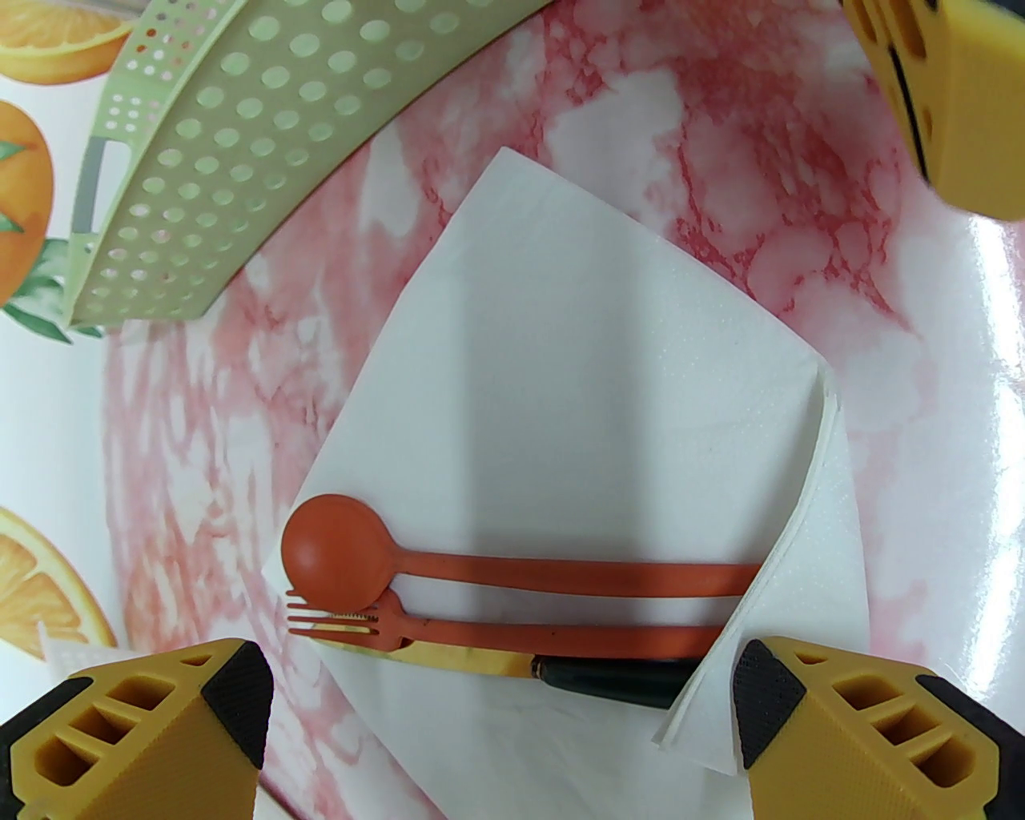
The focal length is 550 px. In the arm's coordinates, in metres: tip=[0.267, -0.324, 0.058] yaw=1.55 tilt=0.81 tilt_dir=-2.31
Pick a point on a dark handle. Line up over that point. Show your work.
Dark handle: at (609, 676)
Going straight down, the gripper lands at: (584, 598)
Offset right in the image ~ 0.009 m
Offset up in the image ~ -0.019 m
Image right, in the arm's axes = (cos(yaw), sin(yaw)) = (cos(1.55), sin(1.55)) = (0.021, 1.000)
Image up, in the arm's axes = (-sin(yaw), cos(yaw)) = (-1.000, 0.021)
Move = offset right * image right + offset up * image up = 0.009 * (0.021, 1.000) + (-0.019) * (-1.000, 0.021) = (0.019, 0.009) m
Target = tip + move = (0.267, -0.324) + (0.019, 0.009) = (0.286, -0.315) m
Distance to move = sqrt(0.019**2 + 0.009**2) = 0.021 m
Lined up before the move (within 0.02 m)? 0.021 >= 0.02, so no
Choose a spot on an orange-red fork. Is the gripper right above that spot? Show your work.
Orange-red fork: at (344, 620)
Going straight down, the gripper lands at: (584, 598)
Offset right in the image ~ -0.087 m
Offset up in the image ~ -0.026 m
Image right, in the arm's axes = (cos(yaw), sin(yaw)) = (cos(1.55), sin(1.55)) = (0.021, 1.000)
Image up, in the arm's axes = (-sin(yaw), cos(yaw)) = (-1.000, 0.021)
Move = offset right * image right + offset up * image up = -0.087 * (0.021, 1.000) + (-0.026) * (-1.000, 0.021) = (0.024, -0.088) m
Target = tip + move = (0.267, -0.324) + (0.024, -0.088) = (0.291, -0.412) m
Distance to move = sqrt(0.024**2 + (-0.088)**2) = 0.091 m
Lined up (within 0.02 m)? 0.091 >= 0.02, so no
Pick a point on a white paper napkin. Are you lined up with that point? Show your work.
White paper napkin: at (576, 386)
Going straight down, the gripper lands at: (584, 598)
Offset right in the image ~ -0.004 m
Offset up in the image ~ 0.053 m
Image right, in the arm's axes = (cos(yaw), sin(yaw)) = (cos(1.55), sin(1.55)) = (0.021, 1.000)
Image up, in the arm's axes = (-sin(yaw), cos(yaw)) = (-1.000, 0.021)
Move = offset right * image right + offset up * image up = -0.004 * (0.021, 1.000) + 0.053 * (-1.000, 0.021) = (-0.053, -0.003) m
Target = tip + move = (0.267, -0.324) + (-0.053, -0.003) = (0.214, -0.327) m
Distance to move = sqrt((-0.053)**2 + (-0.003)**2) = 0.053 m
Lined up (within 0.02 m)? 0.053 >= 0.02, so no
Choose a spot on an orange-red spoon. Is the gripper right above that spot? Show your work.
Orange-red spoon: at (337, 553)
Going straight down, the gripper lands at: (584, 598)
Offset right in the image ~ -0.079 m
Offset up in the image ~ 0.002 m
Image right, in the arm's axes = (cos(yaw), sin(yaw)) = (cos(1.55), sin(1.55)) = (0.021, 1.000)
Image up, in the arm's axes = (-sin(yaw), cos(yaw)) = (-1.000, 0.021)
Move = offset right * image right + offset up * image up = -0.079 * (0.021, 1.000) + 0.002 * (-1.000, 0.021) = (-0.004, -0.079) m
Target = tip + move = (0.267, -0.324) + (-0.004, -0.079) = (0.263, -0.403) m
Distance to move = sqrt((-0.004)**2 + (-0.079)**2) = 0.079 m
Lined up (within 0.02 m)? 0.079 >= 0.02, so no
